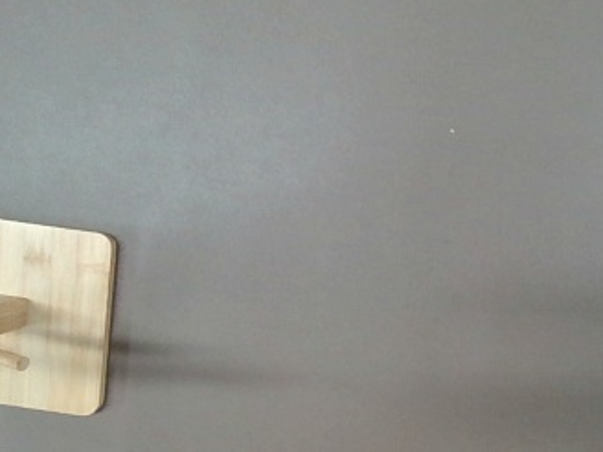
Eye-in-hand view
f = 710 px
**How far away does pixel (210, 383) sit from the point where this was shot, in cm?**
It's roughly 62.3 centimeters from the lens.

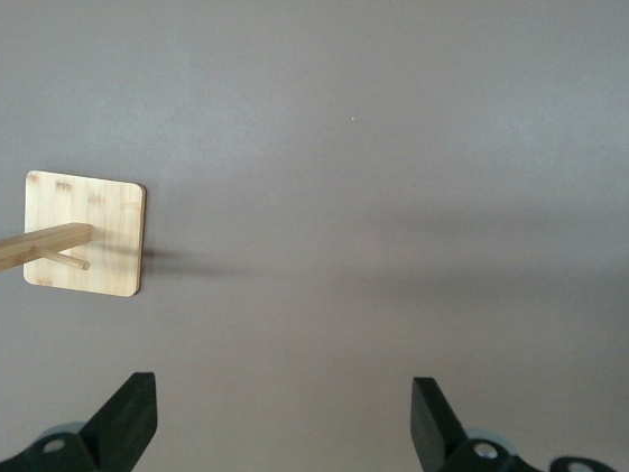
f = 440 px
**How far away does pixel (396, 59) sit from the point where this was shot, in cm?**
It's roughly 57.0 centimeters from the lens.

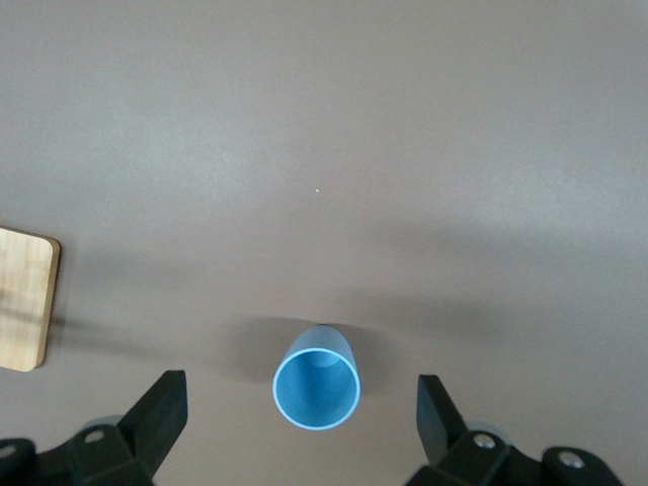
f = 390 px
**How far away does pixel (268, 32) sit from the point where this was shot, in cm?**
It's roughly 41.2 centimeters from the lens.

